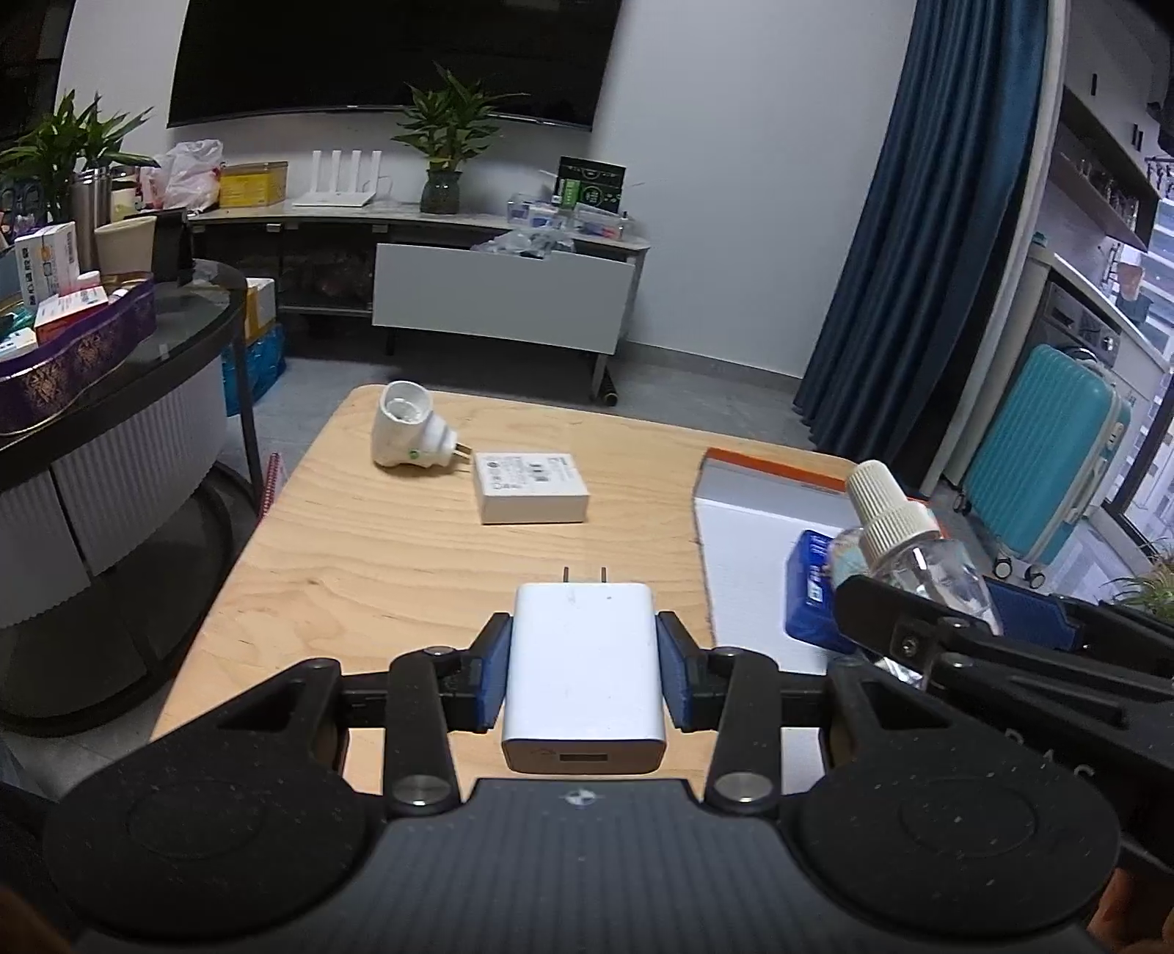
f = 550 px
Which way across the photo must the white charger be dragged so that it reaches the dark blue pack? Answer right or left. Right
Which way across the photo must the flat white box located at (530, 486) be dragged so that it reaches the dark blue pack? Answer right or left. Right
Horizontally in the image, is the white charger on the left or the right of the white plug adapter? Right
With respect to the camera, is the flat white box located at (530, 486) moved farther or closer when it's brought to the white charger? Closer
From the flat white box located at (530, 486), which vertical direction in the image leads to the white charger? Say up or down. Down
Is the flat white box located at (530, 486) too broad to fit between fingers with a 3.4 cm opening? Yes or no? Yes
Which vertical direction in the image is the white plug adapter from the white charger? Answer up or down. Up
